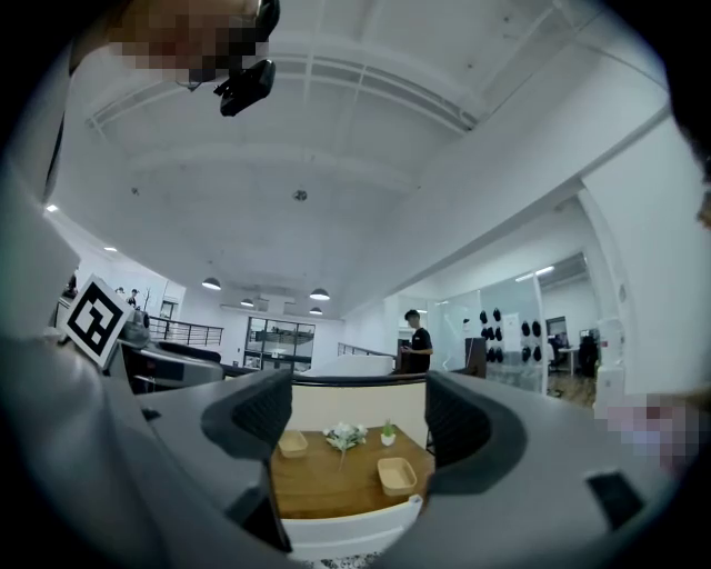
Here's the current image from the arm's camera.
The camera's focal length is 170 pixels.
### Which has more distance from the camera: the point at (336, 136) or the point at (279, 270)?
The point at (279, 270)

### For this image, determine the depth of the point at (314, 318).
Approximately 6.06 m

### What distance is the point at (280, 318) from the camera at?
Approximately 5.89 m

### Let me know how far beyond the point at (407, 278) the point at (250, 223) sits along the viewing direction.
Approximately 0.70 m

### Looking at this photo, what's the depth of the point at (410, 299)?
Approximately 4.14 m

